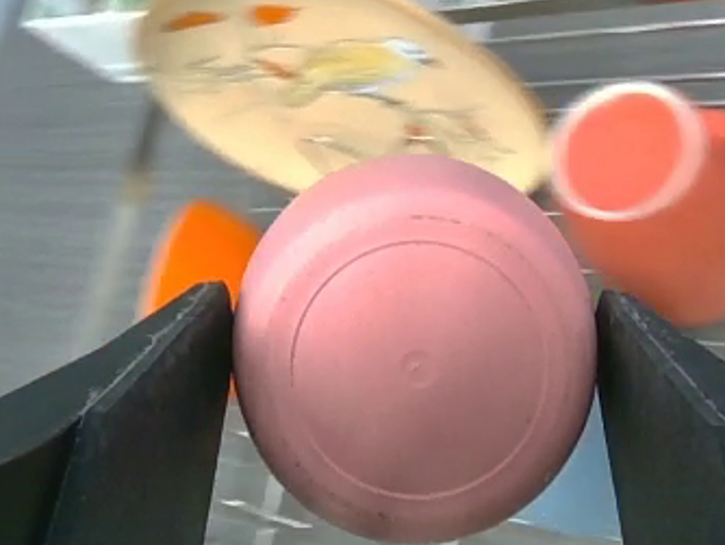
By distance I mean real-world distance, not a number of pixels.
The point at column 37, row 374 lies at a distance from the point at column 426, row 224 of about 567 mm.
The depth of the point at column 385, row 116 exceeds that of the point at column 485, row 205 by 267 mm.
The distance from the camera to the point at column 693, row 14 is 438 mm.
